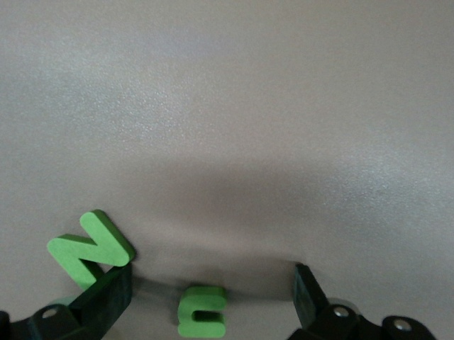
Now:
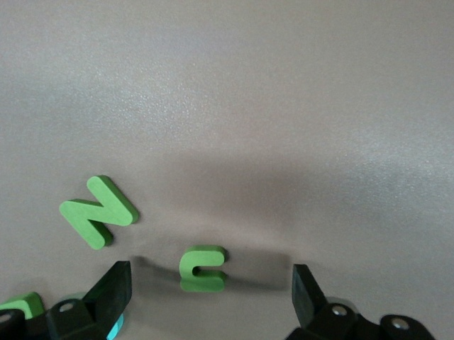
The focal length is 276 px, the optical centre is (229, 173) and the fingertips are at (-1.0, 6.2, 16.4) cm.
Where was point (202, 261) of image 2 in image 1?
[202, 305]
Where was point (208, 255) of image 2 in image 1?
[209, 299]
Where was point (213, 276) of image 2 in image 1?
[213, 321]
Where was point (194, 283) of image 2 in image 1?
[193, 328]
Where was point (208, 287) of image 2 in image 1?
[208, 332]
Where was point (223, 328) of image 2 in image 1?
out of view
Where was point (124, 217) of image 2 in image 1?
[120, 256]
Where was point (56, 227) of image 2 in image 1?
[41, 264]
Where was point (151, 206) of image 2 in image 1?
[149, 241]
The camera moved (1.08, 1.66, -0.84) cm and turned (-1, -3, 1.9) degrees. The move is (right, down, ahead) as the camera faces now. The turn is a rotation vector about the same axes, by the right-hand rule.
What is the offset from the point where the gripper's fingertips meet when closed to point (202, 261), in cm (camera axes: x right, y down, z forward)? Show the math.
Same point in image 1: (202, 305)
Lens distortion: small
Corrected for the turn = (202, 305) rotated by (1, 3, -1.9) degrees = (221, 299)
Shift in y = 299 − 261 = 38 px
Pixels from centre = 299 − 173 = 126 px
Depth = (focal length × move down − pixels from centre × move ahead) / shift = (276 × 1.66 − 126 × (-0.84)) / 38 = (458.16 − (-105.84)) / 38 = 564 / 38 = 14.8 cm
Right of the camera = (x − centre x) × depth / focal length = (202 − 229) × 14.8 / 276 = -1.4 cm
Down from the camera = (y − centre y) × depth / focal length = (261 − 173) × 14.8 / 276 = 4.7 cm
Offset = (right, down, depth) − fingertips = (-1.4, 4.7, 14.8) − (-1.0, 6.2, 16.4) = (-0.4, -1.5, -1.6) cm
Would closing now pinch that exact spot? maybe
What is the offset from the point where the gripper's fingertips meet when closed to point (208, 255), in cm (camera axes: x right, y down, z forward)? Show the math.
Same point in image 1: (209, 299)
Lens distortion: small
Corrected for the turn = (209, 299) rotated by (1, 3, -1.9) degrees = (228, 293)
Shift in y = 293 − 255 = 38 px
Pixels from centre = 293 − 173 = 120 px
Depth = (focal length × move down − pixels from centre × move ahead) / shift = (276 × 1.66 − 120 × (-0.84)) / 38 = (458.16 − (-100.8)) / 38 = 558.96 / 38 = 14.7 cm
Right of the camera = (x − centre x) × depth / focal length = (208 − 229) × 14.7 / 276 = -1.1 cm
Down from the camera = (y − centre y) × depth / focal length = (255 − 173) × 14.7 / 276 = 4.4 cm
Offset = (right, down, depth) − fingertips = (-1.1, 4.4, 14.7) − (-1.0, 6.2, 16.4) = (-0.1, -1.8, -1.7) cm
Would closing now pinch that exact spot? no
